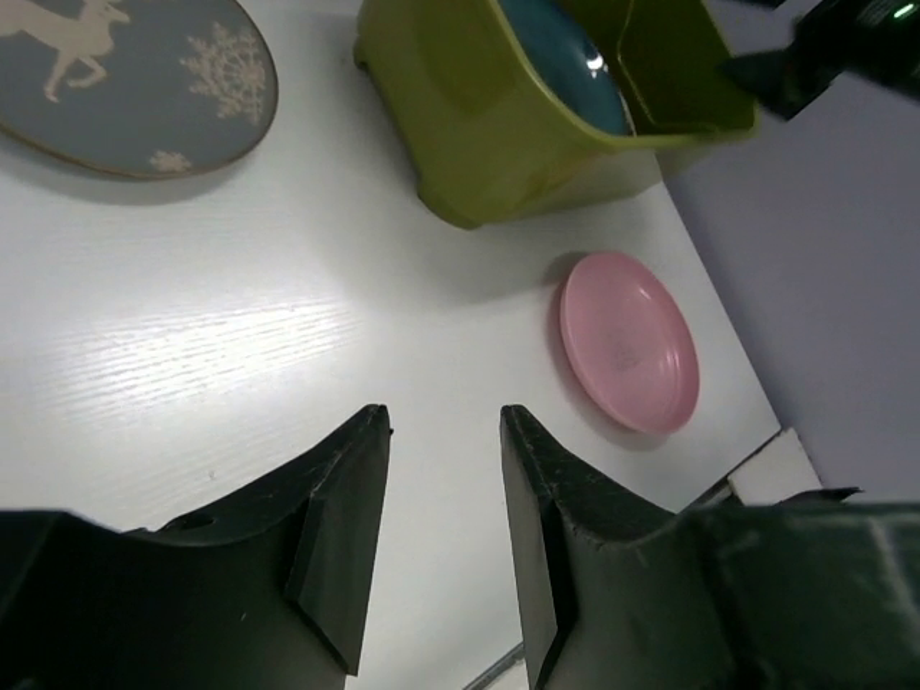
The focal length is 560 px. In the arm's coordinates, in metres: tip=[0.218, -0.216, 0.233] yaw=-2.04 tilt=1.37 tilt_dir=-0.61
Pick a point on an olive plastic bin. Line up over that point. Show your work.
Olive plastic bin: at (499, 151)
Going straight down, the gripper lands at: (236, 523)
Gap right in the image ≈ 0.123 m
Gap up in the image ≈ 0.263 m
Image right, in the arm's axes = (cos(yaw), sin(yaw)) = (cos(-2.04), sin(-2.04)) = (-0.452, -0.892)
Image up, in the arm's axes = (-sin(yaw), cos(yaw)) = (0.892, -0.452)
Move = gap right · image right + gap up · image up = 0.123 · (-0.452, -0.892) + 0.263 · (0.892, -0.452) = (0.179, -0.229) m
Target = tip + move = (0.218, -0.216) + (0.179, -0.229) = (0.397, -0.445) m
Distance to move = √(0.179² + (-0.229)²) = 0.291 m
Lined up before moving (within 0.02 m)? 0.291 ≥ 0.02, so no
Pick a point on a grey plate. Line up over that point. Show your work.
Grey plate: at (122, 86)
Going straight down, the gripper lands at: (236, 523)
Gap right in the image ≈ -0.118 m
Gap up in the image ≈ 0.265 m
Image right, in the arm's axes = (cos(yaw), sin(yaw)) = (cos(-2.04), sin(-2.04)) = (-0.452, -0.892)
Image up, in the arm's axes = (-sin(yaw), cos(yaw)) = (0.892, -0.452)
Move = gap right · image right + gap up · image up = -0.118 · (-0.452, -0.892) + 0.265 · (0.892, -0.452) = (0.290, -0.015) m
Target = tip + move = (0.218, -0.216) + (0.290, -0.015) = (0.508, -0.231) m
Distance to move = √(0.290² + (-0.015)²) = 0.290 m
Lined up before moving (within 0.02 m)? 0.290 ≥ 0.02, so no
